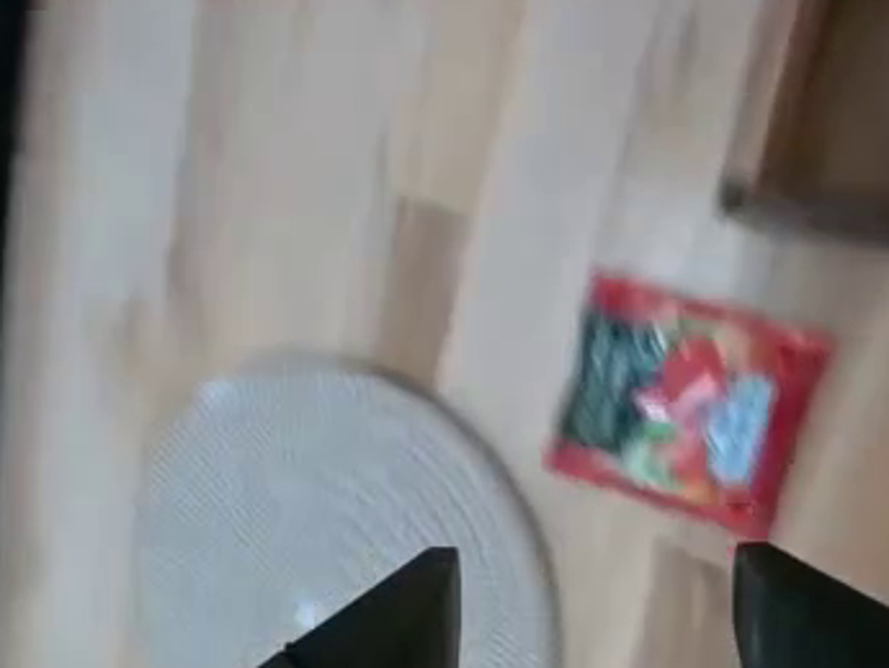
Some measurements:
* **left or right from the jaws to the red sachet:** right
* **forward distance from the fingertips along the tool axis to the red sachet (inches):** 5.8
